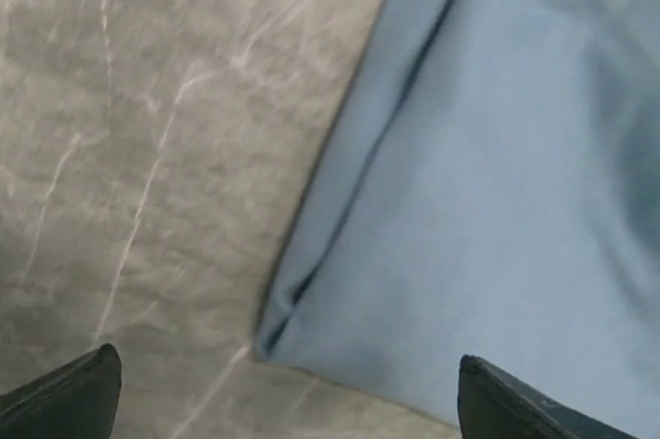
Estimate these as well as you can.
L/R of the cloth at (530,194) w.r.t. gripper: Right
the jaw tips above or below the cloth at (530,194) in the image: Below
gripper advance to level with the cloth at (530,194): 9.8 centimetres
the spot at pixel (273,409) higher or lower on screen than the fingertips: Lower
